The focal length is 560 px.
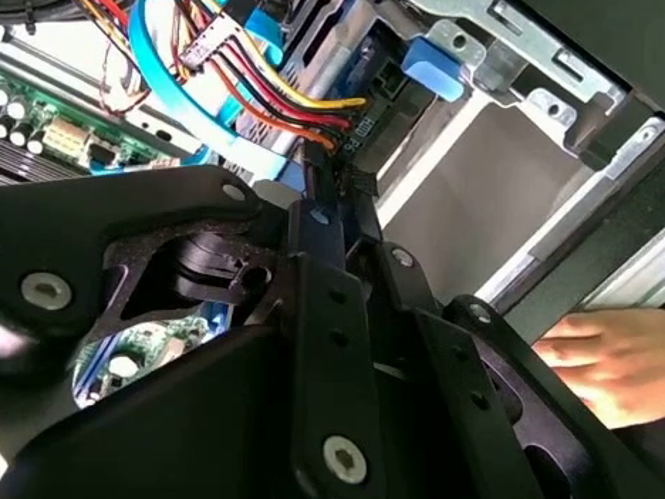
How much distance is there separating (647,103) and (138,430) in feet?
0.486

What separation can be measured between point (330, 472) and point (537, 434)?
56 millimetres

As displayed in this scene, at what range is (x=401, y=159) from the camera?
173mm

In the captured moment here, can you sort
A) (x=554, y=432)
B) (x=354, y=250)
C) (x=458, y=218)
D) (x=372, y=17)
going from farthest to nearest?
1. (x=458, y=218)
2. (x=372, y=17)
3. (x=354, y=250)
4. (x=554, y=432)

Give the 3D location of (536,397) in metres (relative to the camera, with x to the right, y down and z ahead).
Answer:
(0.037, 0.027, 0.106)

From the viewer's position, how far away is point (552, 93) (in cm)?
15.8

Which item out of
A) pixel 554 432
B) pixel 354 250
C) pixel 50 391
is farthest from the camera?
pixel 354 250

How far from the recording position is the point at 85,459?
0.191 ft

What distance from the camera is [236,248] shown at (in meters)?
0.109

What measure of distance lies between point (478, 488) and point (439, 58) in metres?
0.111

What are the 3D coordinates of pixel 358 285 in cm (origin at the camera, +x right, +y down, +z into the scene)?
(0.4, 0.6, 10.0)

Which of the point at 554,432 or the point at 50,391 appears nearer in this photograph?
the point at 50,391

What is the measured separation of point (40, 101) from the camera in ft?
0.903

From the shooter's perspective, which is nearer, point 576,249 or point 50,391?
point 50,391

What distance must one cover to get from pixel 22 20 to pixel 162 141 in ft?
0.338

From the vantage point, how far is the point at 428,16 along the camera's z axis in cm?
14.4

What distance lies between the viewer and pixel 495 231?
8.53 inches

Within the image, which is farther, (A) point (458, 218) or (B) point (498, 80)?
(A) point (458, 218)

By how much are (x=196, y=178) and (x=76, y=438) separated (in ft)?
0.189

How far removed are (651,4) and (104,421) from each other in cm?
14.2

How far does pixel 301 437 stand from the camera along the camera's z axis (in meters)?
0.066

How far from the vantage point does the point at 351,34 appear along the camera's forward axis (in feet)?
0.527

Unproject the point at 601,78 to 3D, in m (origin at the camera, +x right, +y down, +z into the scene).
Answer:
(0.068, -0.044, 0.146)
